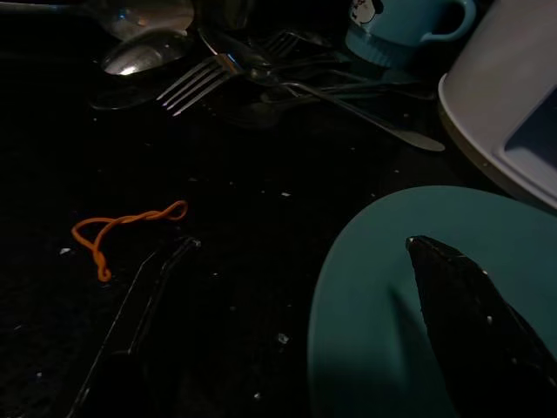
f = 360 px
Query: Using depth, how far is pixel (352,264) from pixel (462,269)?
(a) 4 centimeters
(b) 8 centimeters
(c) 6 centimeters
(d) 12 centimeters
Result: c
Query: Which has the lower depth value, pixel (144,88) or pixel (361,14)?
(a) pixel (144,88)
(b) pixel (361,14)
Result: a
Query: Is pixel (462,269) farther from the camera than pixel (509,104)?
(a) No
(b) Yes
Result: a
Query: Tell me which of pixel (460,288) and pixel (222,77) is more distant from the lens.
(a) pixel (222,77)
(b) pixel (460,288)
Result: a
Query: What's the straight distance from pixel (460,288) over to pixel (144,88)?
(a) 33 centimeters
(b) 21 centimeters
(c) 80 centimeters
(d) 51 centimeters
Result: b
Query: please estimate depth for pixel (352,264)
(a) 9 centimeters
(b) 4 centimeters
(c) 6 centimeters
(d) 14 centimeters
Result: d
